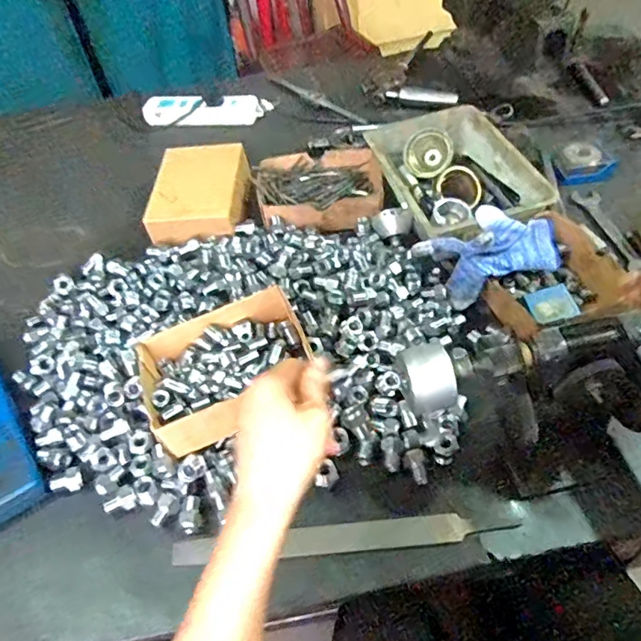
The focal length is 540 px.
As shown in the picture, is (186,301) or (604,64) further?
(604,64)

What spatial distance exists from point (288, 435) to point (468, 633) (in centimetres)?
36.1

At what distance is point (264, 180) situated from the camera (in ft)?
2.56

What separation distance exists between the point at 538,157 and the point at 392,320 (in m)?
0.40

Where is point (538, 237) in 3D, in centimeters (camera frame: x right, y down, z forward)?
(26.1, -9.9, 64.7)

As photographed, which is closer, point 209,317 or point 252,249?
point 209,317

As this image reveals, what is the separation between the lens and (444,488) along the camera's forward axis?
0.50 meters

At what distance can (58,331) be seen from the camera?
65.0cm

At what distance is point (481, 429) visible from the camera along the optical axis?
0.51 meters

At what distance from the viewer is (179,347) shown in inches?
22.01

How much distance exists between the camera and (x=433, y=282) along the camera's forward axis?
2.133 feet

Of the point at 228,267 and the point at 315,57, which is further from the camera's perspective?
the point at 315,57

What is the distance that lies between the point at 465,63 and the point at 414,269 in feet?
1.98

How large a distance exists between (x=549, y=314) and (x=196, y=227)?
1.477 ft

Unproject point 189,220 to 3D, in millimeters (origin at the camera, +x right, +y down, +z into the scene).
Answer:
(-173, -133, 714)

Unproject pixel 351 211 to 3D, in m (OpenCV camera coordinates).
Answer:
(0.042, -0.148, 0.735)

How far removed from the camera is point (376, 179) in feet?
2.62

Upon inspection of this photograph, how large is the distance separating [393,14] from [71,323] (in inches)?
72.53

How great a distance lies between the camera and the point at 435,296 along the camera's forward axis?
25.17 inches

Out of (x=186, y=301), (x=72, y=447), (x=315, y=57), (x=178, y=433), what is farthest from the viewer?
(x=315, y=57)

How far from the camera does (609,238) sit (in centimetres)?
70.1

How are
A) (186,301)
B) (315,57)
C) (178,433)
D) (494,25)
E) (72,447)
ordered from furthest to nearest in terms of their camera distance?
(315,57) > (494,25) > (186,301) > (72,447) > (178,433)

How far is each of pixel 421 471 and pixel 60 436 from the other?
0.36 metres
